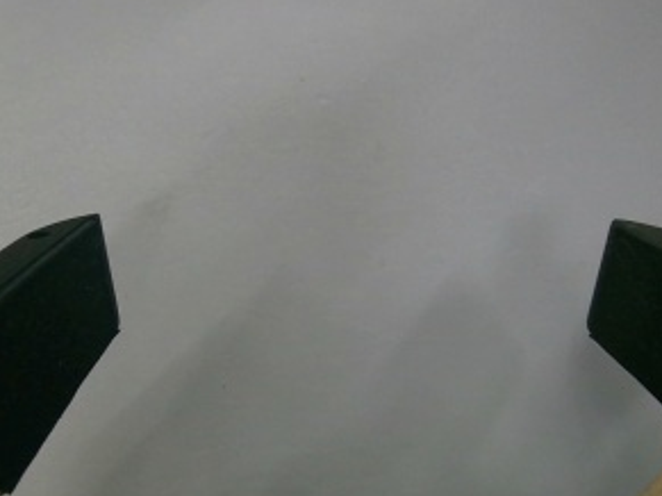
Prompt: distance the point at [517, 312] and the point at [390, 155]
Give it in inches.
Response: 2.0 inches

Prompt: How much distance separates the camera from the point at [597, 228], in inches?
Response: 4.8 inches

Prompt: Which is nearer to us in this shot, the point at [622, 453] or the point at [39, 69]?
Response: The point at [622, 453]

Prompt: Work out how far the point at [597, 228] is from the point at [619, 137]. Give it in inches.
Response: 1.1 inches

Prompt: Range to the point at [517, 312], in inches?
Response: 4.6 inches

